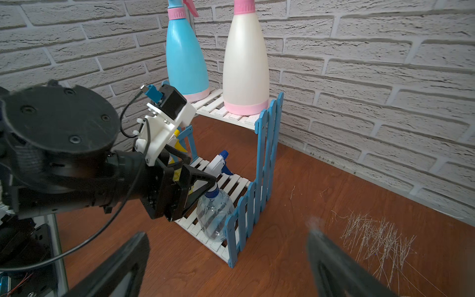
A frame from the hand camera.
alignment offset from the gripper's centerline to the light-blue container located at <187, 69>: left by 86 millimeters; up by 66 millimeters
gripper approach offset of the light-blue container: 294 millimeters
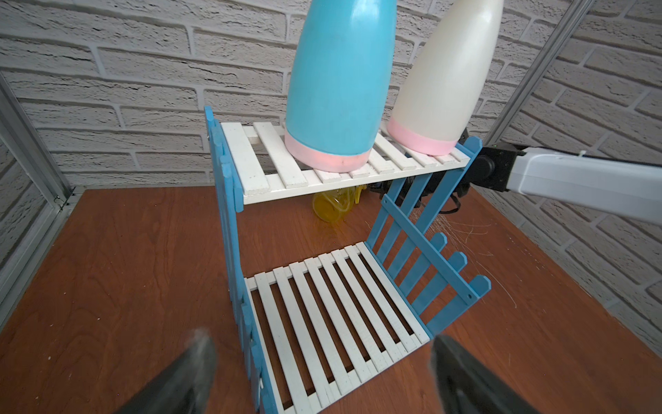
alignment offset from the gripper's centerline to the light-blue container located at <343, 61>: right by 11 millimeters; up by 103 millimeters
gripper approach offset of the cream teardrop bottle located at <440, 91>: 193 millimeters
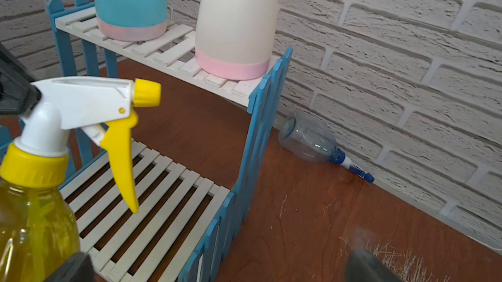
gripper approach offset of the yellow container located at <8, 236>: 34 millimeters
